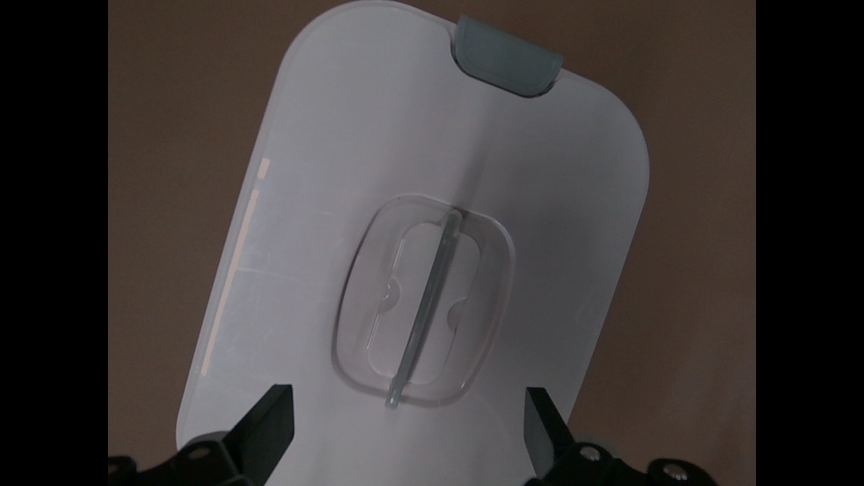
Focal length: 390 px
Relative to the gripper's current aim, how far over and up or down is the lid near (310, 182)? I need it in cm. Left 6 cm; up 9 cm.
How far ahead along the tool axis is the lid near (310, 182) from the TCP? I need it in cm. Approximately 7 cm.
